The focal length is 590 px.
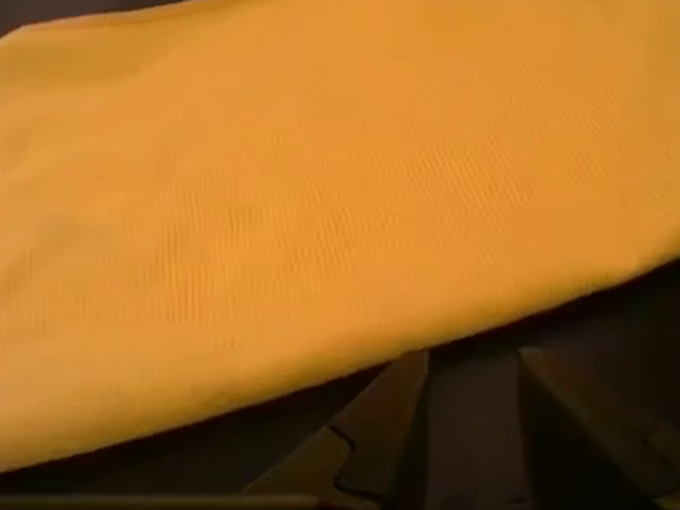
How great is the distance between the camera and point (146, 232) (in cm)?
19.6

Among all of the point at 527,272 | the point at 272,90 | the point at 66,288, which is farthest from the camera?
the point at 272,90

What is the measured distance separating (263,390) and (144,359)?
0.03 meters

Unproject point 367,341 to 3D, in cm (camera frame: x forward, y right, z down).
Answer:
(15.6, 0.8, 2.3)

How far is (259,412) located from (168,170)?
0.10 meters

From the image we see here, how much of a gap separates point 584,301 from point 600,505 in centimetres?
10.0

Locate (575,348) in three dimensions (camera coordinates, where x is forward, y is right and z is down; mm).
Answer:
(149, 62, 25)

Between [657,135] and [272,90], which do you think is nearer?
[657,135]

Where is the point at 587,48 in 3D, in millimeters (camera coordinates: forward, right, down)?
(201, 88, -73)

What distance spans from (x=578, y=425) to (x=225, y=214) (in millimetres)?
144

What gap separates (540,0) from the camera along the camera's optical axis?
22.1 cm

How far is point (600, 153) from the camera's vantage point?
6.74 inches

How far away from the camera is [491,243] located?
0.531ft

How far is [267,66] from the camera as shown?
23.4 centimetres

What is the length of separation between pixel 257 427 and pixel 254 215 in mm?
67

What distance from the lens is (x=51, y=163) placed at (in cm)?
22.6

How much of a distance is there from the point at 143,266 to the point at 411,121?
0.318ft

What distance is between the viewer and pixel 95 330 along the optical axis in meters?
0.17

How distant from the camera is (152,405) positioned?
0.512 feet

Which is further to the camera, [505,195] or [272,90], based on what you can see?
[272,90]

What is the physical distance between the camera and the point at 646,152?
16.7 centimetres

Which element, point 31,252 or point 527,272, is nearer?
point 527,272

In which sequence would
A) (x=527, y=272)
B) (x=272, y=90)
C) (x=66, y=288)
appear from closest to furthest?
(x=527, y=272) < (x=66, y=288) < (x=272, y=90)
